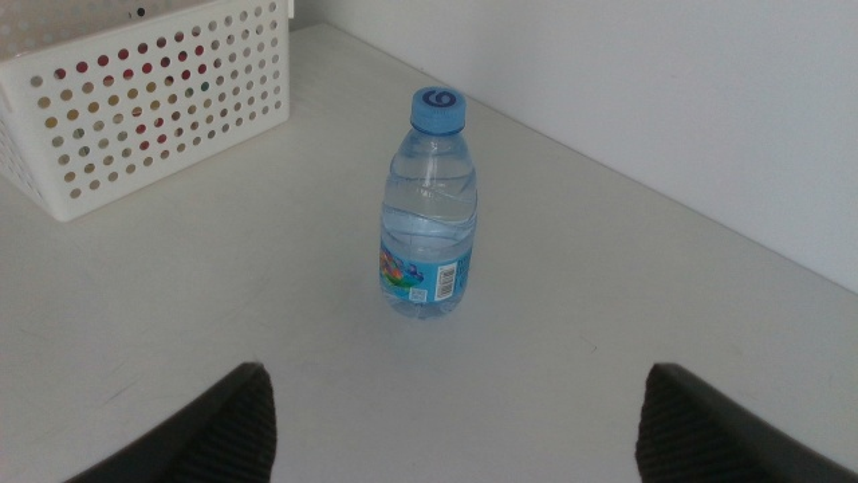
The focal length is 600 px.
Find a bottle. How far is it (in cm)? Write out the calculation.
Position in the image: (431, 188)
Edges: (384, 201), (475, 204)
Size in the image = sqrt((475 - 384)**2 + (204 - 201)**2) = 91 px
Actual size ~ 5.8 cm
Depth = focal length * actual size / size in the image = 600 * 5.8 / 91 = 38.2 cm
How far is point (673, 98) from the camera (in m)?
0.528
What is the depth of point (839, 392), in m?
0.420
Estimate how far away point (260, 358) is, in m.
0.398
